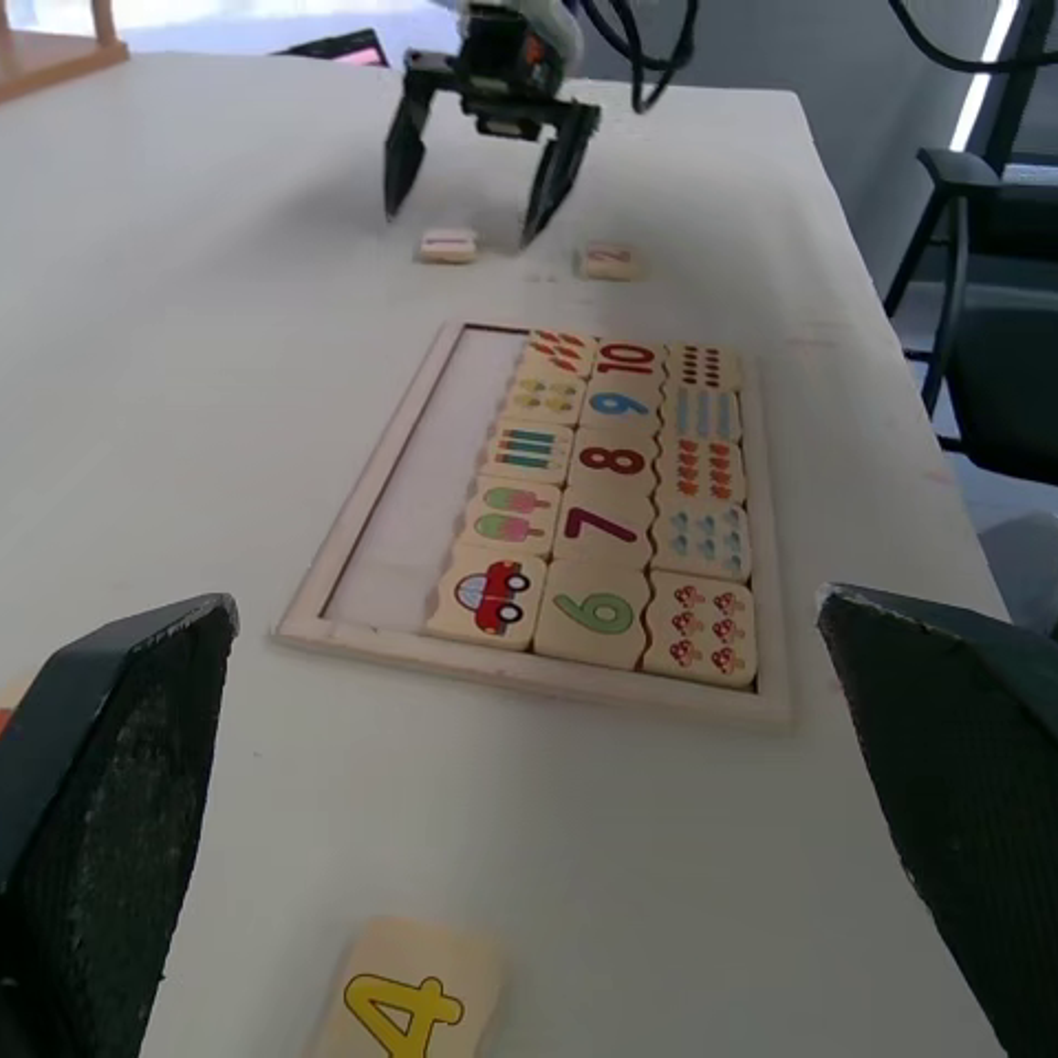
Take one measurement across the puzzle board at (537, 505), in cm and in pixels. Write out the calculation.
Actual span ≈ 12.9 cm
Opposite edges: (359, 478), (775, 542)
Apparent span = sqrt((775 - 359)^2 + (542 - 478)^2) = 421 px
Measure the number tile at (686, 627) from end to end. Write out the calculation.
Actual span ≈ 2.9 cm
Opposite edges: (644, 621), (755, 638)
Apparent span = sqrt((755 - 644)^2 + (638 - 621)^2) = 112 px
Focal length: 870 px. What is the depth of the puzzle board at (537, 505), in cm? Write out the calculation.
Distance = focal length * actual span / apparent span = 870 * 12.9 / 421 = 26.7 cm
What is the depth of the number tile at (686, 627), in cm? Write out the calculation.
Distance = focal length * actual span / apparent span = 870 * 2.9 / 112 = 22.5 cm
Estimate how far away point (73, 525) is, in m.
0.26
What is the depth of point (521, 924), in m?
0.17
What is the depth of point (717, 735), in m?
0.20
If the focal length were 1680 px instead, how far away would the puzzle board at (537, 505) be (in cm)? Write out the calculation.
Distance = focal length * actual span / apparent span = 1680 * 12.9 / 421 = 51.5 cm
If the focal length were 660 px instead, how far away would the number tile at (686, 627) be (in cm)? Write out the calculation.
Distance = focal length * actual span / apparent span = 660 * 2.9 / 112 = 17.1 cm
